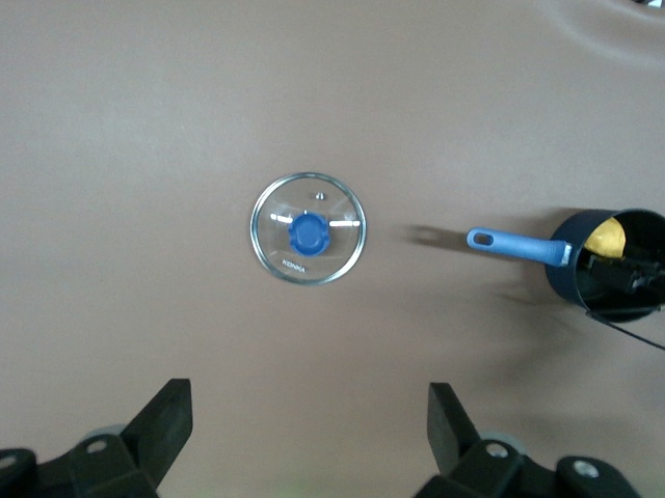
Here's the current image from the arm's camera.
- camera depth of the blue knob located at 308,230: 552 mm
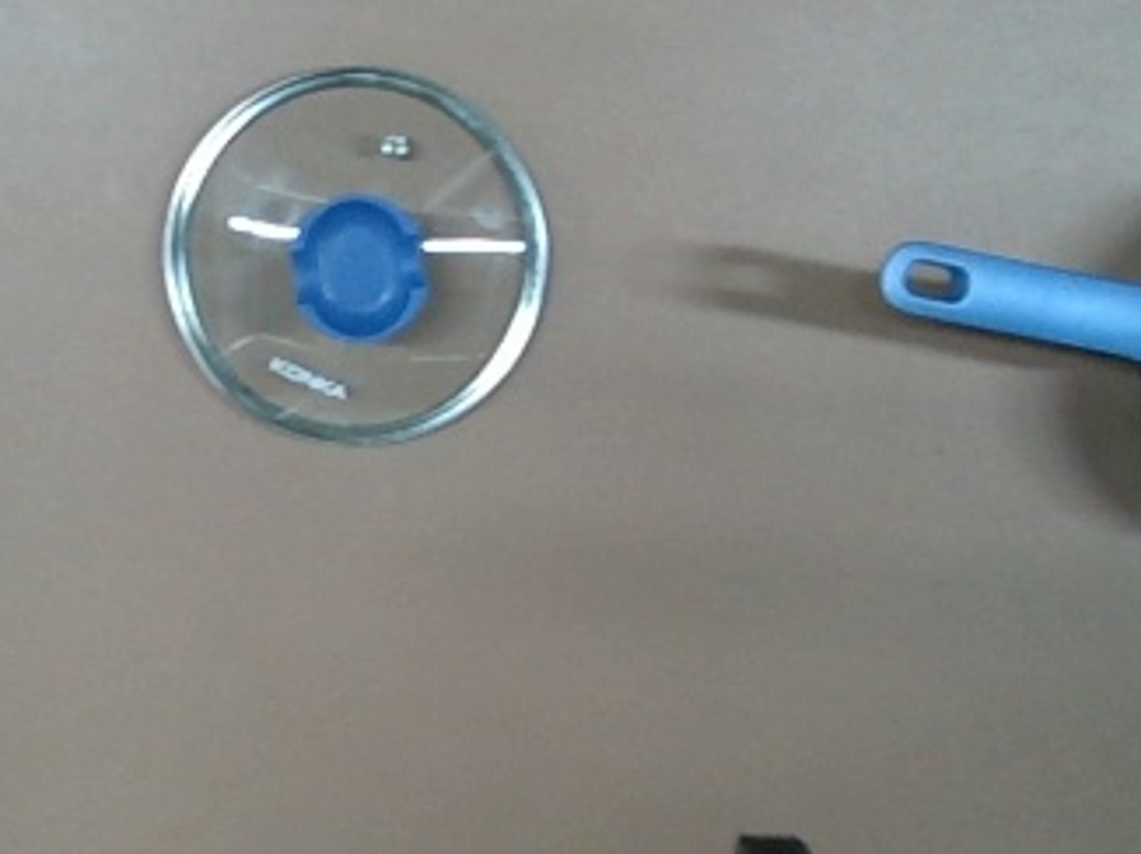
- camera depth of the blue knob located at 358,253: 563 mm
